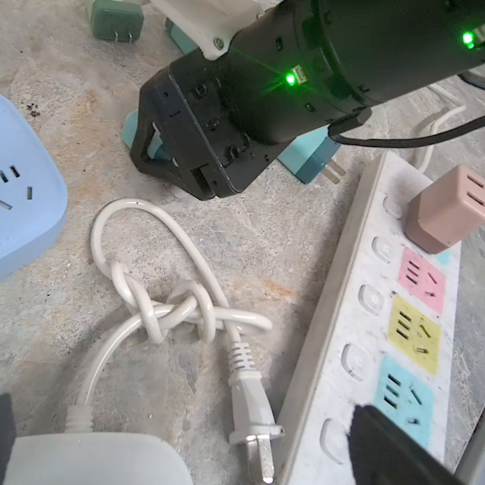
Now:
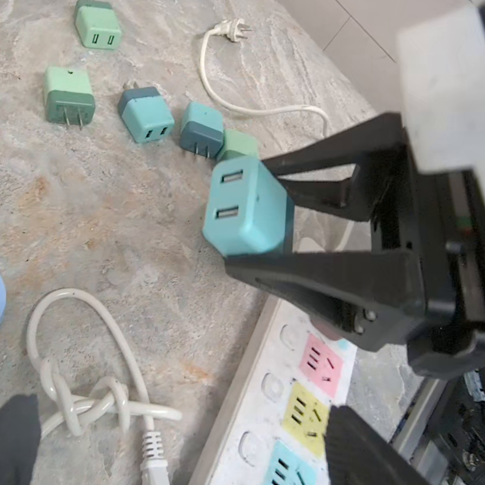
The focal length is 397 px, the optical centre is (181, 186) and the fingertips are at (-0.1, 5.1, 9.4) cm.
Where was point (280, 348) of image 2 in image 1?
[374, 259]
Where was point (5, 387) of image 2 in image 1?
[72, 295]
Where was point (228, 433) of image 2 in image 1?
[327, 345]
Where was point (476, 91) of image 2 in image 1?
out of view
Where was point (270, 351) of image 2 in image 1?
[363, 262]
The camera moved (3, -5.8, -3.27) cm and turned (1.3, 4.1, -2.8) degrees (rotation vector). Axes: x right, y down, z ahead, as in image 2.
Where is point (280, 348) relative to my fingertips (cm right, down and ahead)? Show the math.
In image 1: (374, 259)
Lens distortion: small, but non-square pixels can throw off triangulation
Depth by eye ≈ 30.2 cm
Right of the camera ≈ 7.6 cm
Down from the camera ≈ 11.5 cm
From the fingertips = (right, down, depth) - fingertips = (7.6, 11.5, 30.2) - (-0.1, 5.1, 9.4) = (7.7, 6.4, 20.8) cm
Between the fingers? no
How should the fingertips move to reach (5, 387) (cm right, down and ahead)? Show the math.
In image 1: (72, 295)
Lens distortion: small, but non-square pixels can throw off triangulation
Depth by eye ≈ 24.4 cm
Right of the camera ≈ -10.8 cm
Down from the camera ≈ 11.5 cm
From the fingertips = (right, down, depth) - fingertips = (-10.8, 11.5, 24.4) - (-0.1, 5.1, 9.4) = (-10.7, 6.4, 15.0) cm
Between the fingers? no
